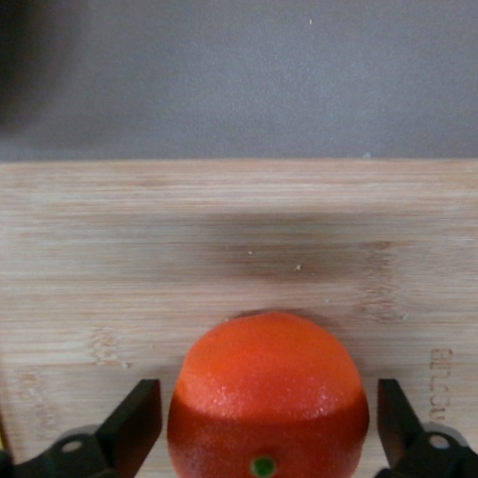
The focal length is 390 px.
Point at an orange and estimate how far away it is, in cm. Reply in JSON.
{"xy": [269, 402], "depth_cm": 12.2}
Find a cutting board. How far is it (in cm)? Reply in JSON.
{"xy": [110, 261], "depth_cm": 16.5}
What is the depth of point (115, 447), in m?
0.114
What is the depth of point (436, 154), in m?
0.173
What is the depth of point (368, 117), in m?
0.170
